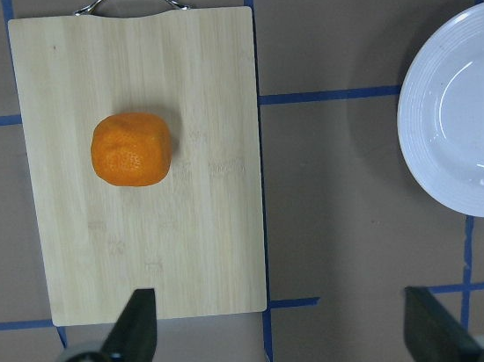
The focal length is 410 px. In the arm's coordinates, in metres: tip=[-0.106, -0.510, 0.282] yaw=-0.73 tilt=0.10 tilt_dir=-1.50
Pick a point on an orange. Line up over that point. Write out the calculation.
Orange: at (130, 148)
Spot straight below the gripper: (239, 162)
Gap right in the picture ≈ -0.100 m
Gap up in the picture ≈ 0.026 m
Picture right, in the arm's axes = (cos(yaw), sin(yaw)) = (cos(-0.73), sin(-0.73)) = (0.745, -0.667)
Picture up, in the arm's axes = (-sin(yaw), cos(yaw)) = (0.667, 0.745)
Move = gap right * picture right + gap up * picture up = -0.100 * (0.745, -0.667) + 0.026 * (0.667, 0.745) = (-0.057, 0.086) m
Target = tip + move = (-0.106, -0.510) + (-0.057, 0.086) = (-0.163, -0.424) m
Distance to move = sqrt((-0.057)^2 + 0.086^2) = 0.103 m
Lined up before the move (within 0.02 m)? 0.103 >= 0.02, so no
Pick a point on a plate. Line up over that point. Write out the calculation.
Plate: at (460, 112)
Spot straight below the gripper: (239, 162)
Gap right in the picture ≈ 0.244 m
Gap up in the picture ≈ 0.049 m
Picture right, in the arm's axes = (cos(yaw), sin(yaw)) = (cos(-0.73), sin(-0.73)) = (0.745, -0.667)
Picture up, in the arm's axes = (-sin(yaw), cos(yaw)) = (0.667, 0.745)
Move = gap right * picture right + gap up * picture up = 0.244 * (0.745, -0.667) + 0.049 * (0.667, 0.745) = (0.214, -0.126) m
Target = tip + move = (-0.106, -0.510) + (0.214, -0.126) = (0.108, -0.636) m
Distance to move = sqrt(0.214^2 + (-0.126)^2) = 0.248 m
Lined up before the move (within 0.02 m)? 0.248 >= 0.02, so no
